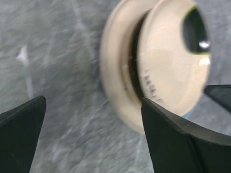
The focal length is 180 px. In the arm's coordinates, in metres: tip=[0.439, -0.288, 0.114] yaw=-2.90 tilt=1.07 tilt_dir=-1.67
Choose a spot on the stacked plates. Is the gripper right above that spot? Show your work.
Stacked plates: at (155, 60)
Going straight down, the gripper lands at: (57, 98)
Offset right in the picture: about 0.095 m
Offset up in the picture: about 0.048 m
Picture right, in the arm's axes = (cos(yaw), sin(yaw)) = (cos(-2.90), sin(-2.90)) = (-0.971, -0.239)
Picture up, in the arm's axes = (-sin(yaw), cos(yaw)) = (0.239, -0.971)
Move = offset right * picture right + offset up * picture up = 0.095 * (-0.971, -0.239) + 0.048 * (0.239, -0.971) = (-0.081, -0.069) m
New position = tip + move = (0.439, -0.288) + (-0.081, -0.069) = (0.358, -0.357) m
Distance to move = sqrt((-0.081)^2 + (-0.069)^2) = 0.106 m
Lined up (within 0.02 m)? 0.106 >= 0.02, so no
